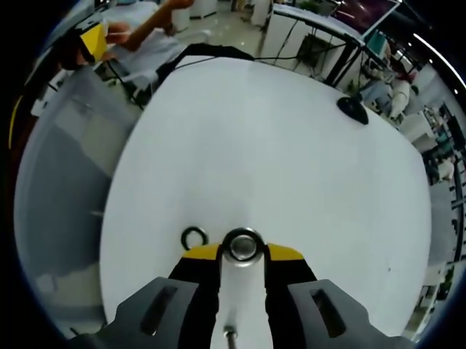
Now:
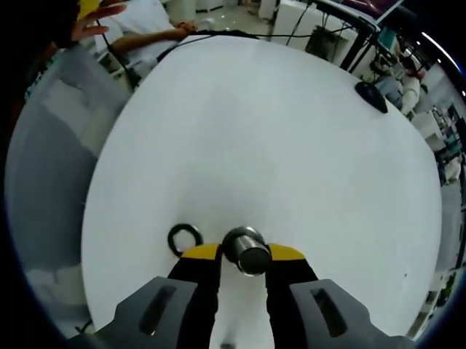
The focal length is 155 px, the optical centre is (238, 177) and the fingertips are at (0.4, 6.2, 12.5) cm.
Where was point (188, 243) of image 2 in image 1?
[197, 241]
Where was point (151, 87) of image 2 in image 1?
[157, 110]
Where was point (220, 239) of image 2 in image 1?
[221, 239]
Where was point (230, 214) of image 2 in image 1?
[232, 218]
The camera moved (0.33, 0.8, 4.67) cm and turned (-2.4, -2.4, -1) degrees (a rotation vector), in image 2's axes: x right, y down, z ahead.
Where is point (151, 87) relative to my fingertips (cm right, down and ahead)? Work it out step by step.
Same point in image 1: (157, 110)
Lens distortion: too large to triangulate
Depth ≈ 18.5 cm
Right of the camera ≈ -13.8 cm
Down from the camera ≈ -14.3 cm
Offset = (right, down, depth) − fingertips = (-13.8, -14.3, 18.5) − (0.4, 6.2, 12.5) = (-14.2, -20.5, 6.0) cm
If I closed now, would that point be between the fingertips? no
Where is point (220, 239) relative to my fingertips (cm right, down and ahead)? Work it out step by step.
Same point in image 1: (221, 239)
Lens distortion: too large to triangulate
Depth ≈ 13.4 cm
Right of the camera ≈ -1.6 cm
Down from the camera ≈ 5.7 cm
Offset = (right, down, depth) − fingertips = (-1.6, 5.7, 13.4) − (0.4, 6.2, 12.5) = (-2.0, -0.5, 0.9) cm
If I closed now, would that point be between the fingertips? maybe
